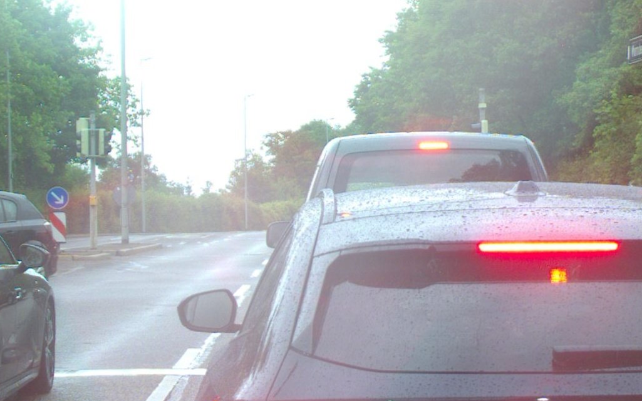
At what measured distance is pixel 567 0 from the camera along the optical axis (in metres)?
65.5

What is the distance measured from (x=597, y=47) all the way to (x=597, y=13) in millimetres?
1728

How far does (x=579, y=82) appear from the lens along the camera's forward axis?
66.2 m

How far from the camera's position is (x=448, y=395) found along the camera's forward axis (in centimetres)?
486

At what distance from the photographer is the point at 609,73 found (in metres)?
60.2

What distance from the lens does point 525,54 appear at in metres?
65.3

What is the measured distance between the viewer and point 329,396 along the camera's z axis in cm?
489

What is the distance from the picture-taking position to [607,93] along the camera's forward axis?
192ft

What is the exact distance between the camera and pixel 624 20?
6460 centimetres

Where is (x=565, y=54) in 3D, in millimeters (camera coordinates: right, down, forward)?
(7453, -4407, 65074)

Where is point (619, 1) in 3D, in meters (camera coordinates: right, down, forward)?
(9.58, -6.35, 68.55)

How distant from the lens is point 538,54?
65.4 meters

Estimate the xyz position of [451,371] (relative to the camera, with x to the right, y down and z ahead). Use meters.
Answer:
(0.30, 0.39, 4.88)
